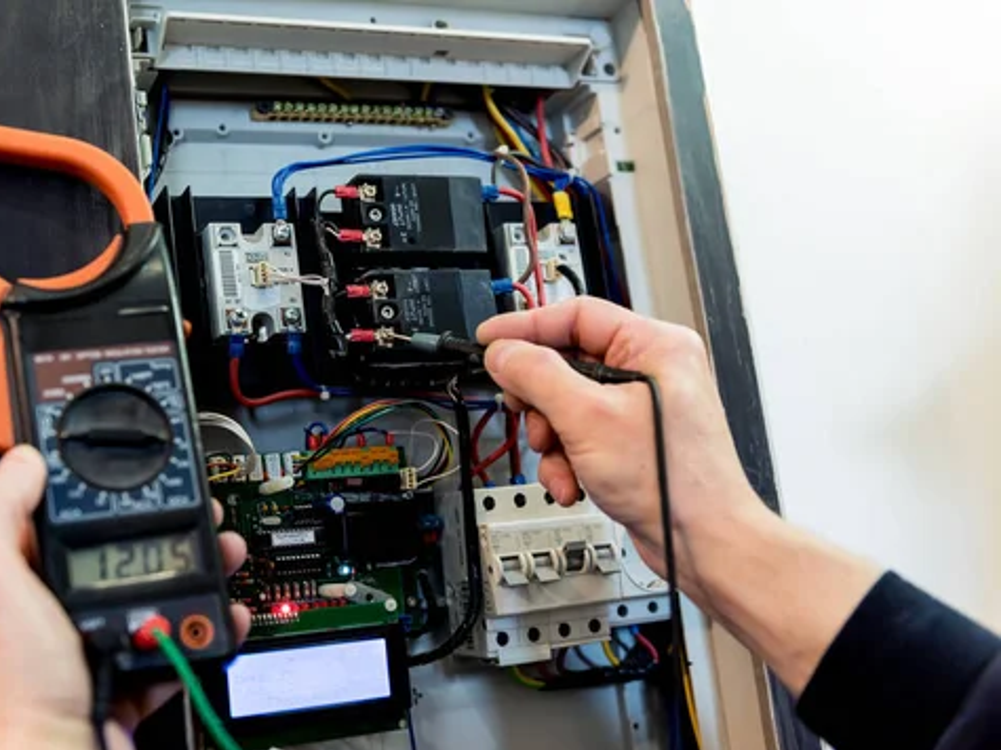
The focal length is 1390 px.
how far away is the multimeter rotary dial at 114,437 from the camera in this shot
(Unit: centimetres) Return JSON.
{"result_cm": 55.6}

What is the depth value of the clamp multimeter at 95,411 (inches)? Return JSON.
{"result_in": 22.0}

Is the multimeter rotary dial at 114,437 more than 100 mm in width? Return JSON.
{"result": false}

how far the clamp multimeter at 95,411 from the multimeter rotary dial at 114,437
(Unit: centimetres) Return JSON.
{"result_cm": 1.3}

